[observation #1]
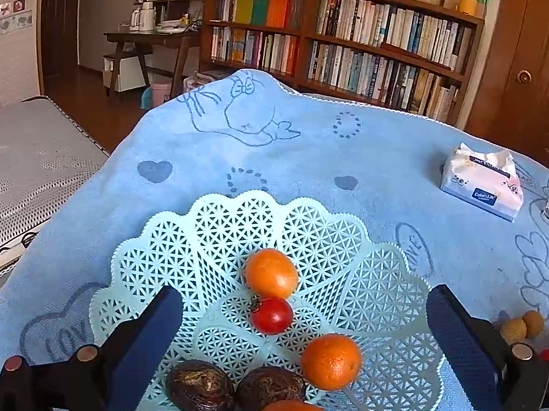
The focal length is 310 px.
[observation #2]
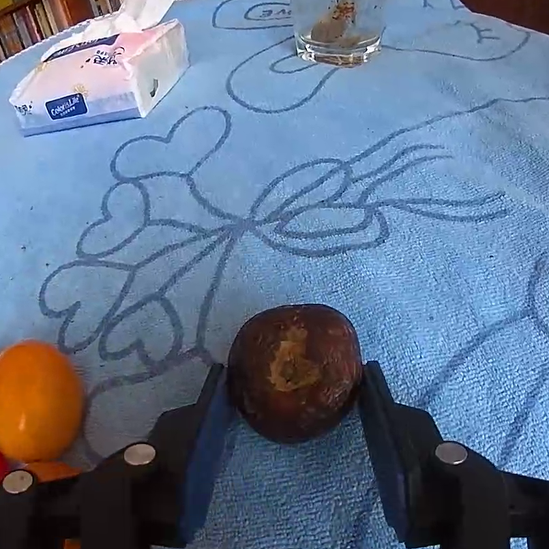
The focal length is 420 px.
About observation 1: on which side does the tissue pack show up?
Right

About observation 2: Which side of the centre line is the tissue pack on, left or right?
Left

